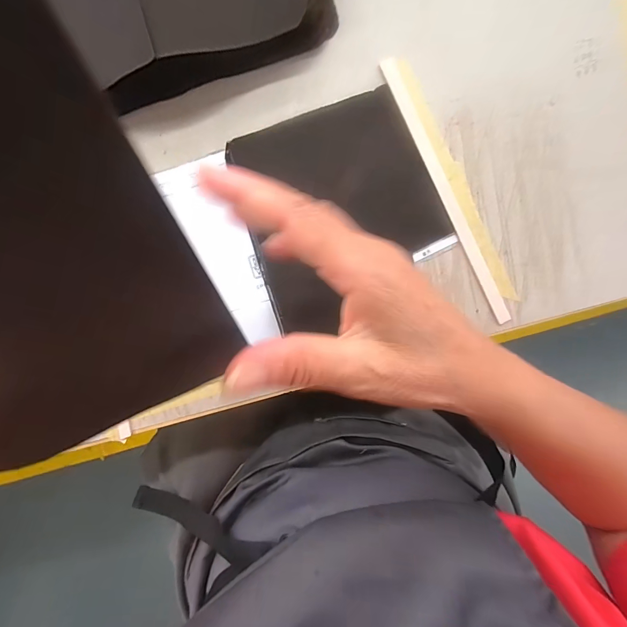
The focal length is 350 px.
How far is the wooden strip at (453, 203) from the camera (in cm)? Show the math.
Opposite edges: (391, 58), (510, 319)
Physical size: about 22.2 cm
Size in the image = sqrt((510 - 391)^2 + (319 - 58)^2) = 287 px
Distance from the camera = focal length * physical size / size in the image = 350 * 22.2 / 287 = 27.1 cm
